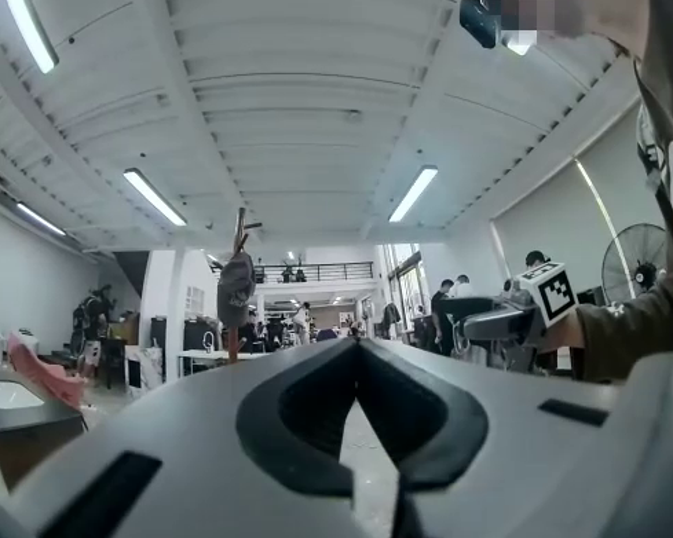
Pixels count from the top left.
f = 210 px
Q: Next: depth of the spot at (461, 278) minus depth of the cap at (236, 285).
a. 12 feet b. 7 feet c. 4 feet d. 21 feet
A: b. 7 feet
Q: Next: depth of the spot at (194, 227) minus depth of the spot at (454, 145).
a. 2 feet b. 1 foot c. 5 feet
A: c. 5 feet
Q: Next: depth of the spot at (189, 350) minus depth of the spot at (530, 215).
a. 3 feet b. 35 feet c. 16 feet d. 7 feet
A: a. 3 feet
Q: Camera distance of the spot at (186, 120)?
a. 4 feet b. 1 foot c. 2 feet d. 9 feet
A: a. 4 feet
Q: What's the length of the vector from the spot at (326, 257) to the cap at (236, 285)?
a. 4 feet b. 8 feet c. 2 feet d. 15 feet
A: d. 15 feet
